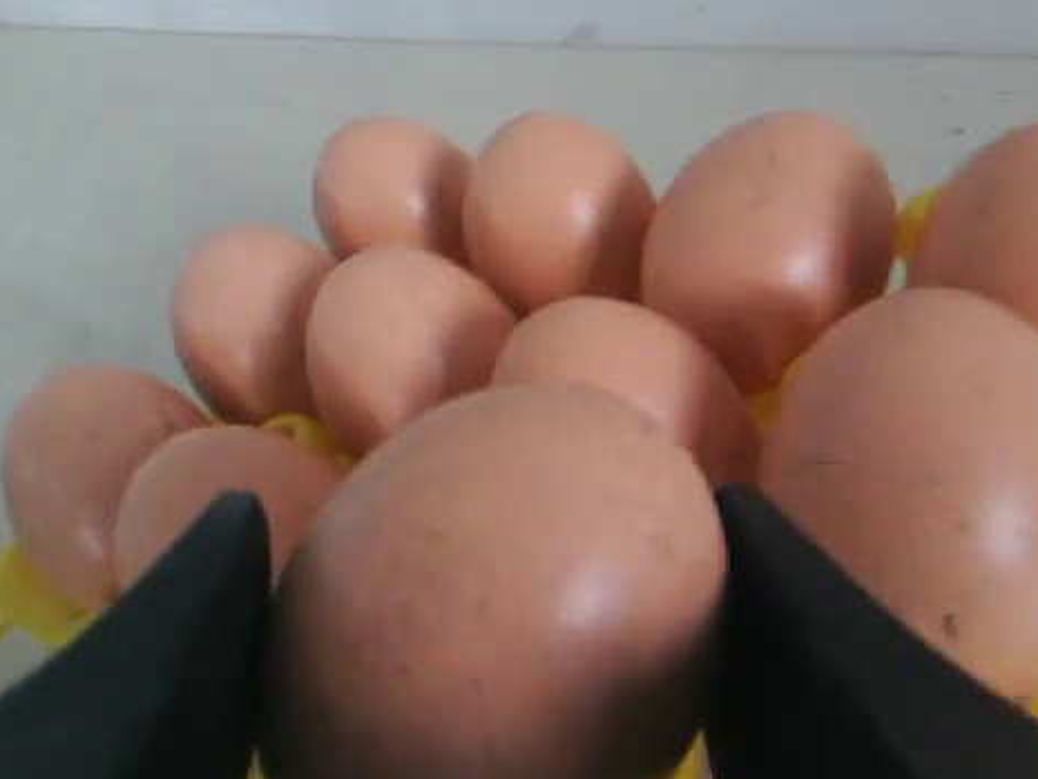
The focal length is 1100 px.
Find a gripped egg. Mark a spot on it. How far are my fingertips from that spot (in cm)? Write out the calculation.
Where the fingertips would meet: pixel (487, 569), depth ≈ 12.0 cm
Gripped egg: pixel (492, 626), depth ≈ 8.9 cm
Forward = object depth - fingertip depth = 8.9 - 12.0 = -3.1 cm
Right of the fingertips ≈ 0.1 cm
Down from the fingertips ≈ -0.4 cm
Straight-line distance = √(forward² + right² + down²) = √((-3.1)² + 0.1² + (-0.4)²) = 3.1 cm
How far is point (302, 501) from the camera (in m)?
0.181
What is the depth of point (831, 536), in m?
0.131
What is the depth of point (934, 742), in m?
0.073
